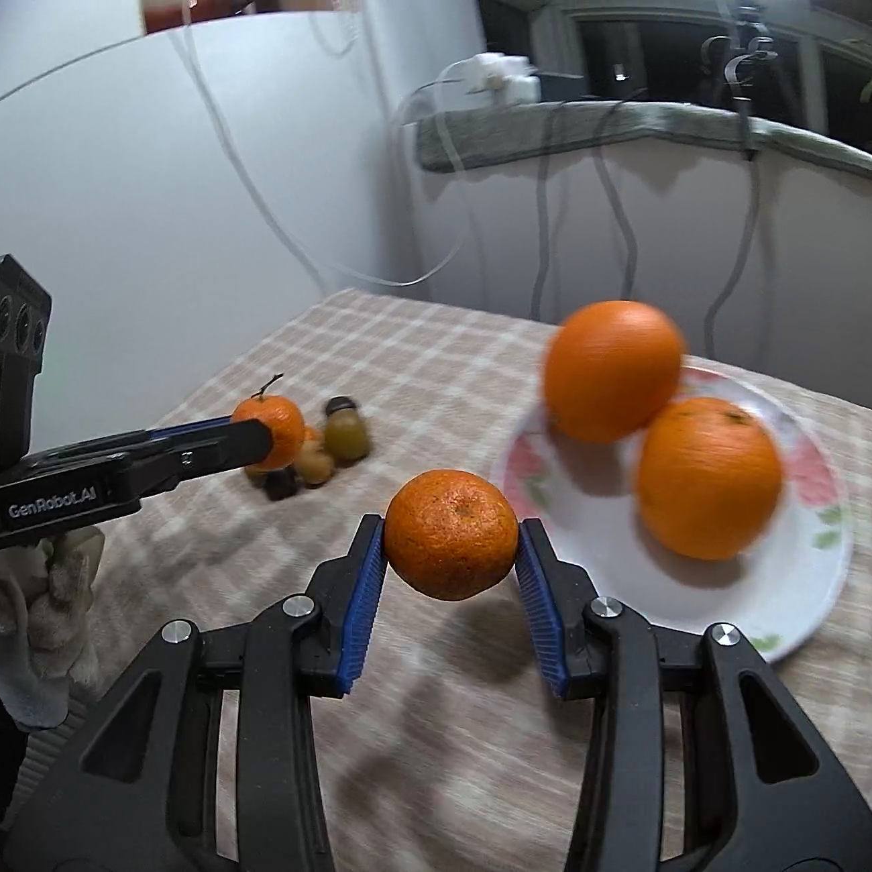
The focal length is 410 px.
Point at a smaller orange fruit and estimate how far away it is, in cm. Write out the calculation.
Pixel: (449, 525)
Opposite edges: (384, 526), (516, 544)
Size in pixels = √((516 − 384)² + (544 − 526)²) = 133 px
Actual size ≈ 3.7 cm
Distance = focal length × actual size ÷ size in pixels = 410 × 3.7 ÷ 133 = 11.4 cm
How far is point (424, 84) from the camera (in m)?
0.474
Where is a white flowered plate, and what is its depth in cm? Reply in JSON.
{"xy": [777, 591], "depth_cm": 12.1}
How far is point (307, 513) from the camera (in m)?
0.229
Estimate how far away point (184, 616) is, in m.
0.178
